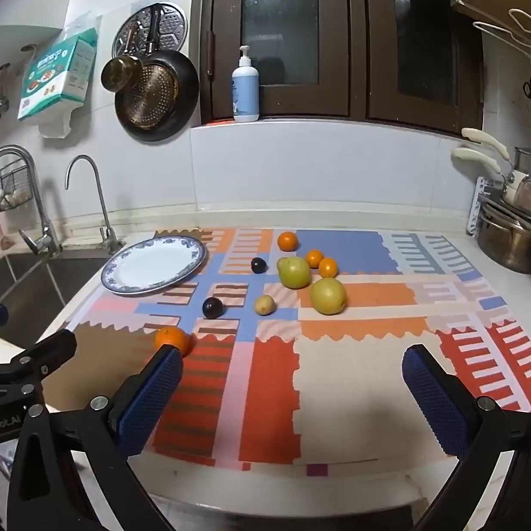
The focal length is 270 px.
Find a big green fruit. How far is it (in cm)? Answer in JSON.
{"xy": [294, 272], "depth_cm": 39.7}
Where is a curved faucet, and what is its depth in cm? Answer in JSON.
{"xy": [110, 241], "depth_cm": 54.1}
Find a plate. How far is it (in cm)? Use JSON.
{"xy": [148, 266], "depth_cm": 46.2}
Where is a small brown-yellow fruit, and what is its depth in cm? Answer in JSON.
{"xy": [263, 305], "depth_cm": 35.1}
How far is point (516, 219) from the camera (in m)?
0.42
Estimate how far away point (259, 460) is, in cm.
18.7
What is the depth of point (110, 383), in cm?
23.9
